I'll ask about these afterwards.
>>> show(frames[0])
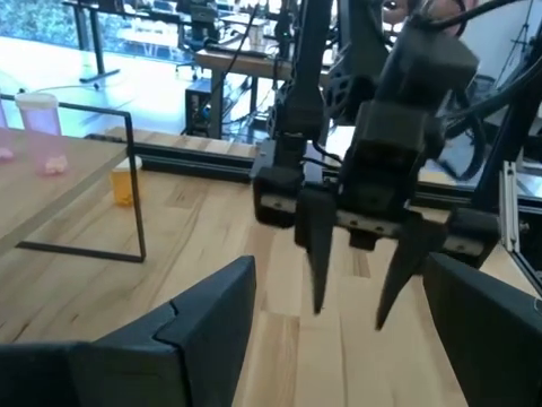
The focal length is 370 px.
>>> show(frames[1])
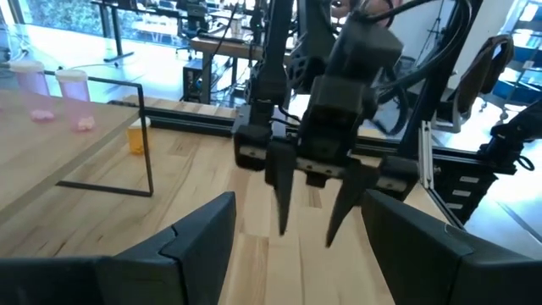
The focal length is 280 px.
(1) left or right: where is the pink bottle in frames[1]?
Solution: left
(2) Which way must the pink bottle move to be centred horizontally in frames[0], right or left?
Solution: right
